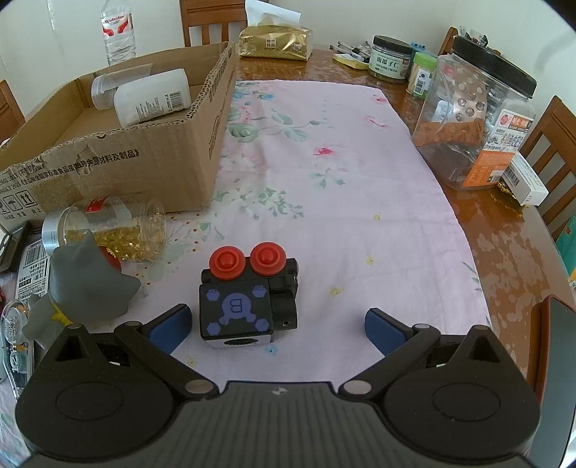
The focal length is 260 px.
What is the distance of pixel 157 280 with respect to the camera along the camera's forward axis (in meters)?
0.162

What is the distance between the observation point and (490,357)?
0.200ft

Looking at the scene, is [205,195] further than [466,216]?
No

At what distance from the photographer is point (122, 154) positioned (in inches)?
5.36

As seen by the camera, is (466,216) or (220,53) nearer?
(466,216)

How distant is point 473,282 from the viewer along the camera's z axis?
0.164 meters

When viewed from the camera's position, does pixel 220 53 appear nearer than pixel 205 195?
No

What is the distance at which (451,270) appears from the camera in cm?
17.0

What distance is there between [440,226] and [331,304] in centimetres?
11.9

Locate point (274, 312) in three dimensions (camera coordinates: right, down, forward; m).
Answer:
(-0.002, 0.032, 0.127)

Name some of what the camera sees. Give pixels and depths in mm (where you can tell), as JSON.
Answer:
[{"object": "black lid", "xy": [494, 67]}, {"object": "water bottle", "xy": [119, 30]}, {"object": "pink floral cloth", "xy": [324, 187], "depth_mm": 211}, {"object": "gold tissue pack", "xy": [275, 41], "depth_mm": 383}]

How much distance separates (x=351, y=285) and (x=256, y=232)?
0.073 m

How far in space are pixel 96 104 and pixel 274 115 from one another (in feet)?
0.809

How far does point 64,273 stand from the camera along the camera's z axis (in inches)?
4.25

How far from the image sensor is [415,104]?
0.333 metres

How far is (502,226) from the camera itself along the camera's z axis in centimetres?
20.0

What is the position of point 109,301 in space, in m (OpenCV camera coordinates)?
(-0.095, 0.030, 0.127)

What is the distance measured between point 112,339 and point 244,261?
7.7 centimetres
